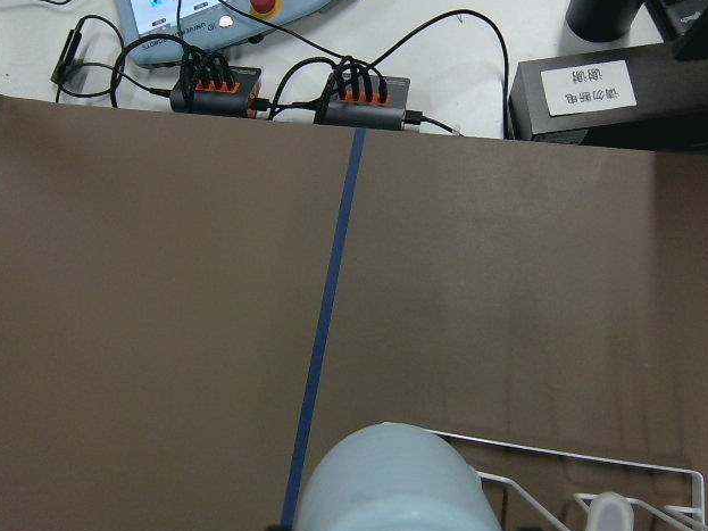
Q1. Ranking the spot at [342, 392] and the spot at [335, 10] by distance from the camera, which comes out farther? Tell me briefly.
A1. Looks like the spot at [335, 10].

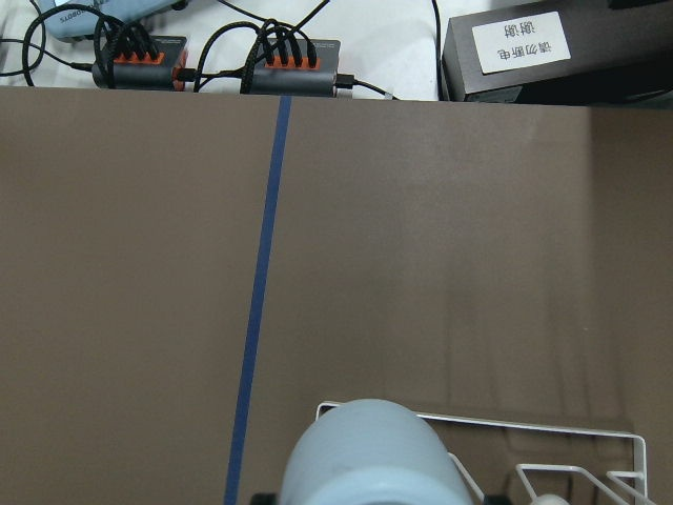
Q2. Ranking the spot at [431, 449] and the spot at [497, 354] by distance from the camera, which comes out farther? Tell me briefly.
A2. Looks like the spot at [497, 354].

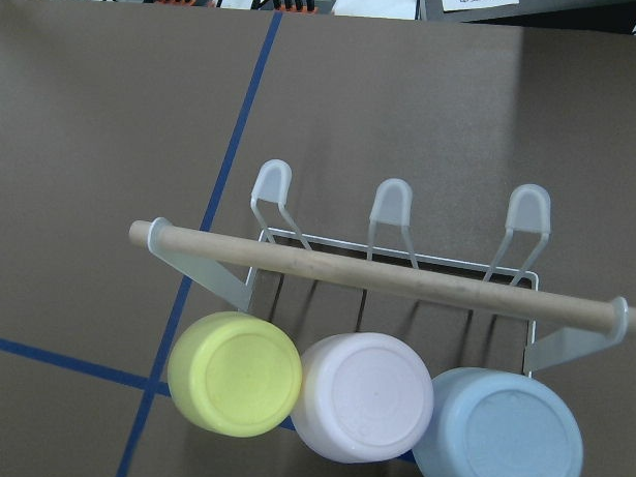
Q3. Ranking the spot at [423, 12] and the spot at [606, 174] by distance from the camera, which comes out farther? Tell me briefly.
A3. Looks like the spot at [423, 12].

